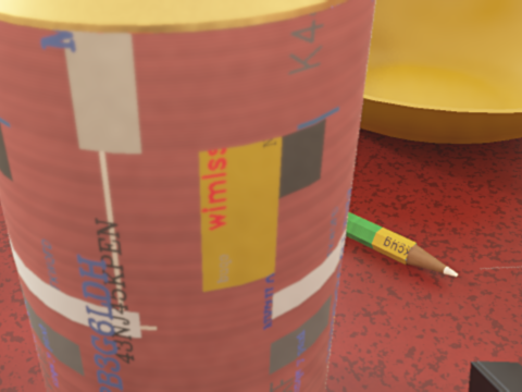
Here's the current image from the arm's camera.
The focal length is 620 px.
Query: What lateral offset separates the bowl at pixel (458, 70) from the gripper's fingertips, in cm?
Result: 13.8 cm to the right
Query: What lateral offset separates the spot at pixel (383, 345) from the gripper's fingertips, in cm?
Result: 5.1 cm to the right
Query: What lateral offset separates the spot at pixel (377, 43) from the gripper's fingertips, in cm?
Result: 9.8 cm to the right
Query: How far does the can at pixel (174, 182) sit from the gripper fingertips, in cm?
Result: 6.1 cm
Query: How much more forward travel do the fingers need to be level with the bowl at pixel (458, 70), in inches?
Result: 9.4 in
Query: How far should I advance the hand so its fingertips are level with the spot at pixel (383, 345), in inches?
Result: 2.2 in
